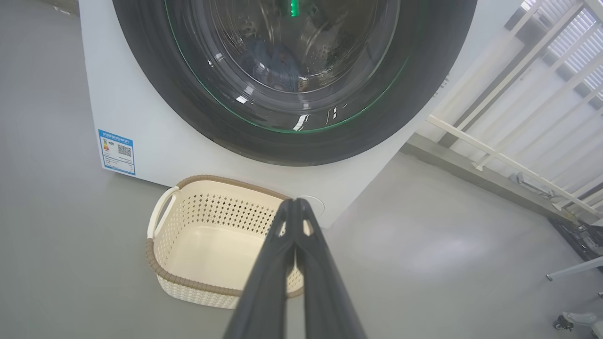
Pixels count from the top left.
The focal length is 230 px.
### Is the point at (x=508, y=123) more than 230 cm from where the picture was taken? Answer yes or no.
no

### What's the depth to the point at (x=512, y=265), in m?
0.929 m

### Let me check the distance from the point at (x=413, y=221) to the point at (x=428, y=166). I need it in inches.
24.8 in

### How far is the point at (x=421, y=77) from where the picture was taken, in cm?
32.5 cm

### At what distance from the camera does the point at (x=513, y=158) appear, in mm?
1480 mm

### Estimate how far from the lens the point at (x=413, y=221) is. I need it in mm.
861 mm

